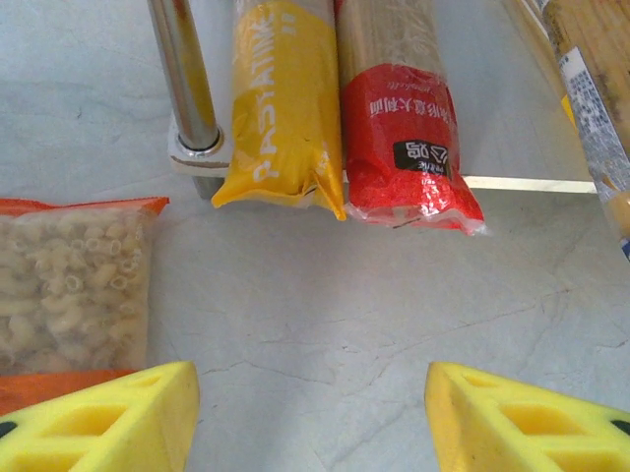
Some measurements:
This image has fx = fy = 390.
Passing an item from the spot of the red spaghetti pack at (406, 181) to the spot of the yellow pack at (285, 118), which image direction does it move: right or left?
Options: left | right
left
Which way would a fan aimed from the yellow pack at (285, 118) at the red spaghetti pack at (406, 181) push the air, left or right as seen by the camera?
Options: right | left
right
